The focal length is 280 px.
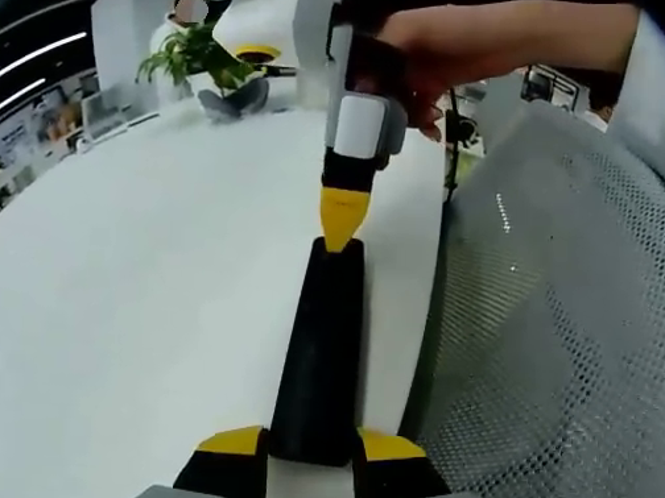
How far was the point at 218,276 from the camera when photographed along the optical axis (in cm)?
19.0

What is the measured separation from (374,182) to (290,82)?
106.3 centimetres

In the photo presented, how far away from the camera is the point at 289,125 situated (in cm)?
48.8

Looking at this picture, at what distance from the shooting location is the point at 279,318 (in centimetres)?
16.4

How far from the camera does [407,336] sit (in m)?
0.157

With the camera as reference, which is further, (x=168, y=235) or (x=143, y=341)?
(x=168, y=235)

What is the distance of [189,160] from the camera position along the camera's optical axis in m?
0.372

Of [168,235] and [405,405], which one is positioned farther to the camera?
[168,235]

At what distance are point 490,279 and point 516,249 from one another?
0.097ft

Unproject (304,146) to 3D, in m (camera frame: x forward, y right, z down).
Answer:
(0.392, -0.039, -0.152)

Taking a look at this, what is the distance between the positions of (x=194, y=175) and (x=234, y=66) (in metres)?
0.411

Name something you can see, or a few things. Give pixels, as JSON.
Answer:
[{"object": "potted plant", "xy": [193, 54]}]

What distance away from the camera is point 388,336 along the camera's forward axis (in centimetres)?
15.7

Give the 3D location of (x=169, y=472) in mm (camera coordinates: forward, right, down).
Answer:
(85, -79, 106)

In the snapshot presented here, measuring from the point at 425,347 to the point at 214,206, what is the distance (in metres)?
0.231

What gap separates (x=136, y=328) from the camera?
0.492 feet

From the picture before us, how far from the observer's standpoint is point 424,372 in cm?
14.5

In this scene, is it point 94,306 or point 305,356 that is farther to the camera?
point 94,306
